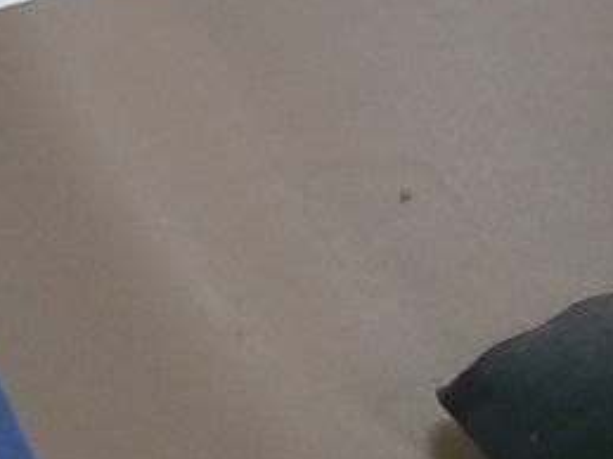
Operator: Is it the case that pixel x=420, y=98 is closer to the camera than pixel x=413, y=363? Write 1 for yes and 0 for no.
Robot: 0
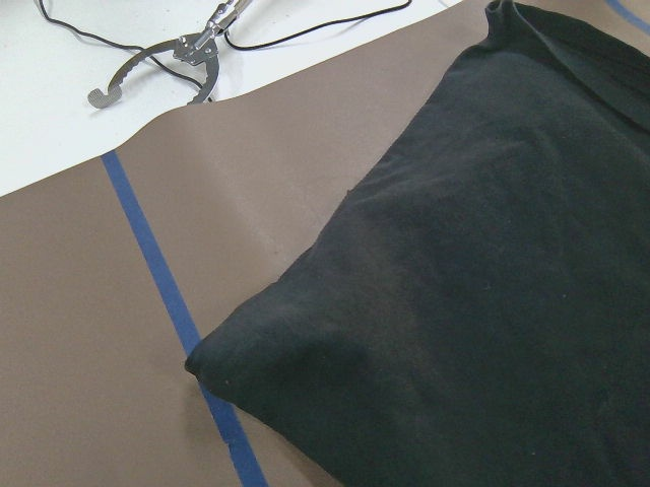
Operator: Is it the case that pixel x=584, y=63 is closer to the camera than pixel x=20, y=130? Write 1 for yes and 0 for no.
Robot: 1
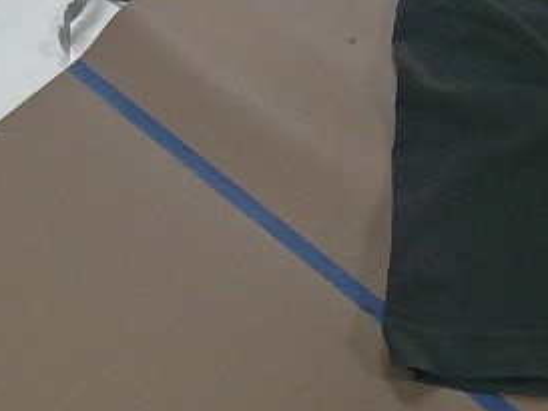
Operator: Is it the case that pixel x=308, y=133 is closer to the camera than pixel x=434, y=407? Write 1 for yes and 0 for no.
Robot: 0
